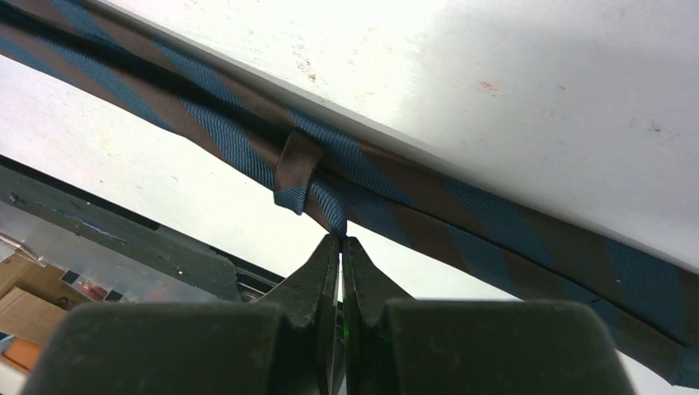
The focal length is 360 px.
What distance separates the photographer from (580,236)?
0.13 meters

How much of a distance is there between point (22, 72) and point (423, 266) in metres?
0.26

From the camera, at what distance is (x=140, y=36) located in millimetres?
137

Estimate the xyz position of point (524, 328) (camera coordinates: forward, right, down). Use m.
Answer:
(0.032, 0.016, 0.012)

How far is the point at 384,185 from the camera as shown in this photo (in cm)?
14.7

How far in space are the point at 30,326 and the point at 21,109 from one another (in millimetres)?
1048

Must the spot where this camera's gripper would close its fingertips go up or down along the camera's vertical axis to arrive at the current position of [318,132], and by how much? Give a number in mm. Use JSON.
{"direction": "up", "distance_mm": 43}

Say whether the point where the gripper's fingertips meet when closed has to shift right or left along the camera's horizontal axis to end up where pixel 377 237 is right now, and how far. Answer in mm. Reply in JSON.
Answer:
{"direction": "right", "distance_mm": 20}

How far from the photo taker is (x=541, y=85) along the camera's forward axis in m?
0.10

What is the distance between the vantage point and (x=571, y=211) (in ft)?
0.43

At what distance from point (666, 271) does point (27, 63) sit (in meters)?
0.30

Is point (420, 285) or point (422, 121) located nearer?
point (422, 121)

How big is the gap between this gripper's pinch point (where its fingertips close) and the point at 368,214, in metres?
0.02

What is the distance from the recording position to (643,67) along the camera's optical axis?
0.09 meters

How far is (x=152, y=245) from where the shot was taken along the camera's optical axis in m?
0.39

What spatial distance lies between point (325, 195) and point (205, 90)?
6.5cm

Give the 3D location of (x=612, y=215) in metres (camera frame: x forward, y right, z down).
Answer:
(0.124, 0.094, 0.006)

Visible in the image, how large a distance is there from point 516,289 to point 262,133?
0.436 feet

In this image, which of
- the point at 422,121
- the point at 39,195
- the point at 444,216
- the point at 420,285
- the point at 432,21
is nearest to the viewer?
the point at 432,21

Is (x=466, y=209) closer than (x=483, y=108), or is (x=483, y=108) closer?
(x=483, y=108)

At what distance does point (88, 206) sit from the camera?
369 millimetres

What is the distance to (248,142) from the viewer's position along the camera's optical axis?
15.1 cm

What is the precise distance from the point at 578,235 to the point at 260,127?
0.432ft

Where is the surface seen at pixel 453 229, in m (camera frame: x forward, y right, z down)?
(0.149, 0.044, 0.013)

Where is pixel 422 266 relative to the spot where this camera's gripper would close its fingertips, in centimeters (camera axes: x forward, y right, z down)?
(5.3, 4.6, 2.1)

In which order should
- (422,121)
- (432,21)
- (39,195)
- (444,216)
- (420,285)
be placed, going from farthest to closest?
(39,195)
(420,285)
(444,216)
(422,121)
(432,21)

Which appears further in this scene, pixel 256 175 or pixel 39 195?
pixel 39 195
